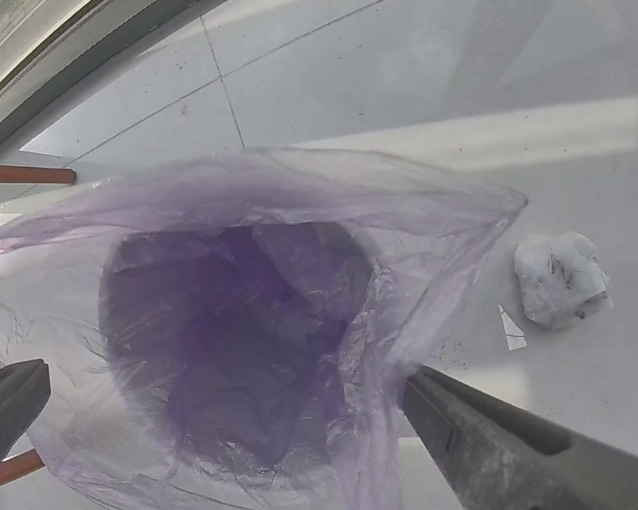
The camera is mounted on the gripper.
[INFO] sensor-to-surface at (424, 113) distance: 16in
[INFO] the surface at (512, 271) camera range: 16in
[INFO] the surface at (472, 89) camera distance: 15in
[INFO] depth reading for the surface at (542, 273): 14in
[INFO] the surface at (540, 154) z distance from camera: 15in
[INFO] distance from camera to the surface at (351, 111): 17in
